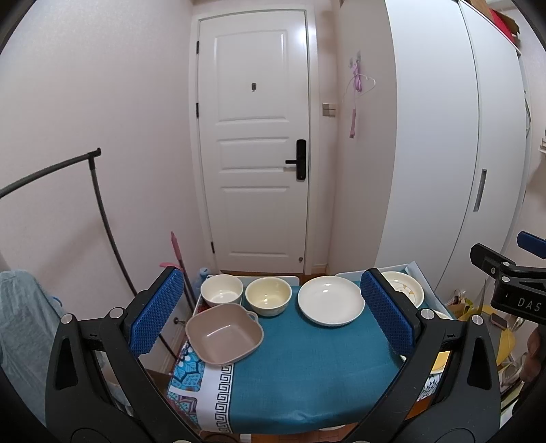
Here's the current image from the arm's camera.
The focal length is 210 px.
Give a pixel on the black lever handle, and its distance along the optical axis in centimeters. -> (301, 161), 134.5 centimetres
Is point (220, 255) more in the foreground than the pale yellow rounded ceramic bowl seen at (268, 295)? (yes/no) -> No.
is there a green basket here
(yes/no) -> No.
